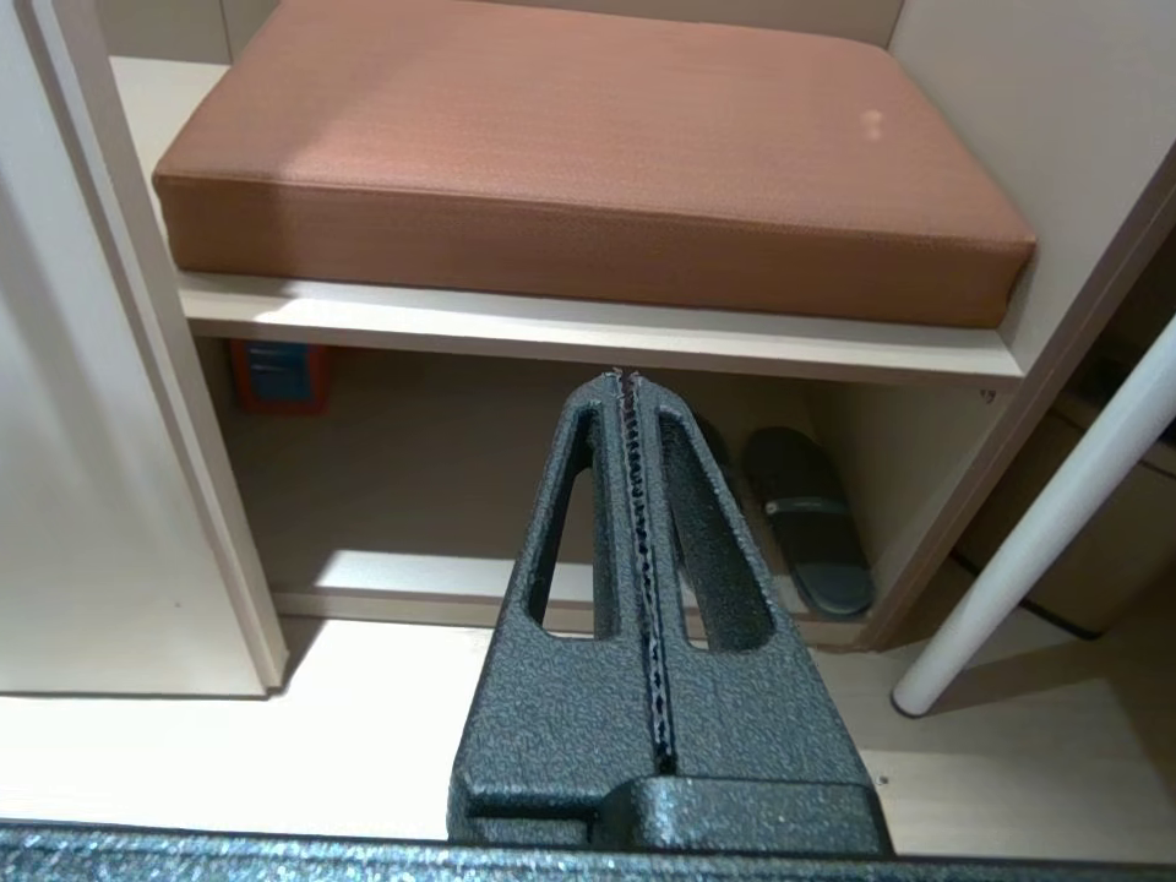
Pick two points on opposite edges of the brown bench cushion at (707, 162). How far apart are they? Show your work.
Actual span ≈ 66.7 cm
Edge pixels: (186, 124), (994, 183)
Span in pixels = √((994 - 186)² + (183 - 124)²) = 810 px
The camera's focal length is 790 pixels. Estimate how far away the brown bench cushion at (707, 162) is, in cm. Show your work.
Distance from the camera = focal length · actual span / span in pixels = 790 · 66.7 / 810 = 65.1 cm
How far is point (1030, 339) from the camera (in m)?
0.62
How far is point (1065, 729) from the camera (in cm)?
88.4
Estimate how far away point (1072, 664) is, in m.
0.94
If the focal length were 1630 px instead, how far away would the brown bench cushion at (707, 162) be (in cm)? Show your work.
Distance from the camera = focal length · actual span / span in pixels = 1630 · 66.7 / 810 = 134.2 cm
